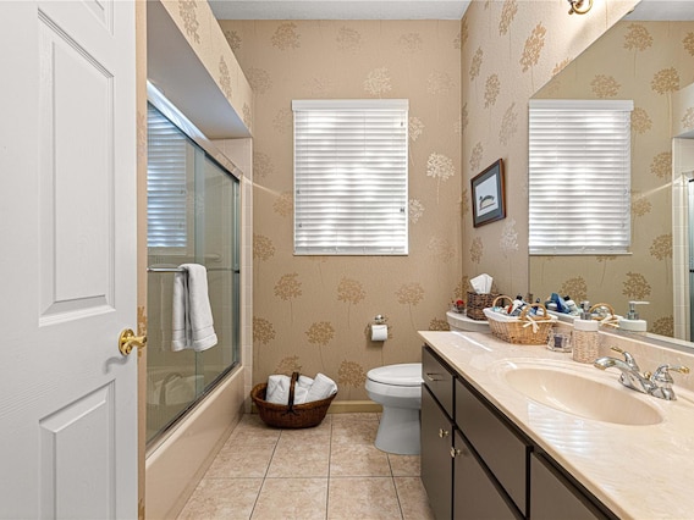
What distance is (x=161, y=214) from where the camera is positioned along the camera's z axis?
1.67m

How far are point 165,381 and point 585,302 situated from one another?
172 cm

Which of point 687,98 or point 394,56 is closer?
point 687,98

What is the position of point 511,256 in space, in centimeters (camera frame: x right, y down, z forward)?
(86, -2, 210)

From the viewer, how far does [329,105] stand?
2.85 m

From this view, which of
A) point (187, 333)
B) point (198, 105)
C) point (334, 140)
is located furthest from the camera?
point (334, 140)

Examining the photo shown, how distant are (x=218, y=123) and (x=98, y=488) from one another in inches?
87.2

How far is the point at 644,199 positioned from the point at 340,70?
2.25 meters

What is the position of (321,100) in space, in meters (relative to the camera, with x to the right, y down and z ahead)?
(-0.18, -1.14, 2.85)

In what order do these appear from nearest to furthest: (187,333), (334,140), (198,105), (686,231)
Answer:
(686,231) < (187,333) < (198,105) < (334,140)

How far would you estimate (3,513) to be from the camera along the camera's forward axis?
59cm

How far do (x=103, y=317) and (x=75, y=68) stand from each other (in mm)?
501

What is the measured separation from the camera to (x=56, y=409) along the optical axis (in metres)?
0.70

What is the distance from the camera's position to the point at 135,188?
98 cm

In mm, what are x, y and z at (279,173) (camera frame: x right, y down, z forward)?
(-494, -626, 2875)

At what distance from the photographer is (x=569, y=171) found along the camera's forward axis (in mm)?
1585

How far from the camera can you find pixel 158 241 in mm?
1620

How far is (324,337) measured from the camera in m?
2.88

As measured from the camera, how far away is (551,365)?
1286 millimetres

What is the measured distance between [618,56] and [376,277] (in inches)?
74.1

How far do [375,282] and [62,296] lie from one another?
7.51ft

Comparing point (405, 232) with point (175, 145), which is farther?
point (405, 232)
